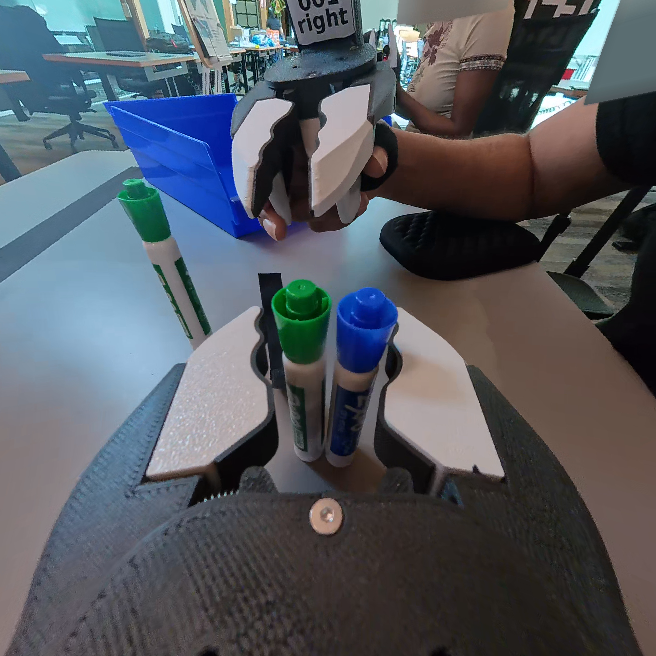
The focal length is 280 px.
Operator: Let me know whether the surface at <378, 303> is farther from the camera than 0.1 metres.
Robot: no
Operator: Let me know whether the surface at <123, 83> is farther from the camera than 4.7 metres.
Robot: no
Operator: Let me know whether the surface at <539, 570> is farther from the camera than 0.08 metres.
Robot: no
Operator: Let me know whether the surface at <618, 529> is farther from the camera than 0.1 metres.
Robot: yes
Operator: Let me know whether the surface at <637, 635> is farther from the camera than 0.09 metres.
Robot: yes
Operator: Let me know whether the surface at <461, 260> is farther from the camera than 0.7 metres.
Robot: no
